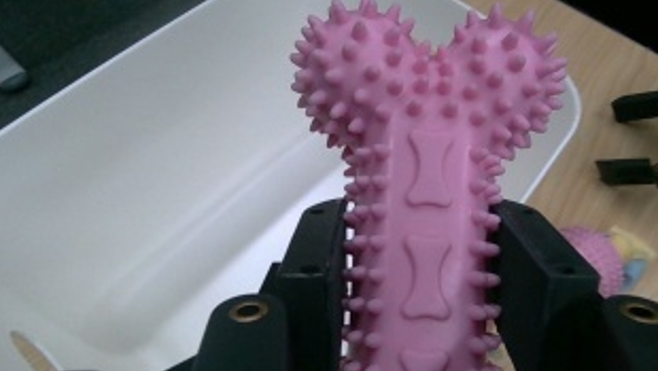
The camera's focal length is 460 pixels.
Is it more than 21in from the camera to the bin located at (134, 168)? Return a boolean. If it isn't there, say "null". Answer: False
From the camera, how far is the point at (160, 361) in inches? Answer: Around 12in
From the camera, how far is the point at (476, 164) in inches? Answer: Around 4in
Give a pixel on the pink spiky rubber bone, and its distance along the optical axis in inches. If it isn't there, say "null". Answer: (429, 179), 3in
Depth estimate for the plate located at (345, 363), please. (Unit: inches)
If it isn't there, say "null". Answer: null
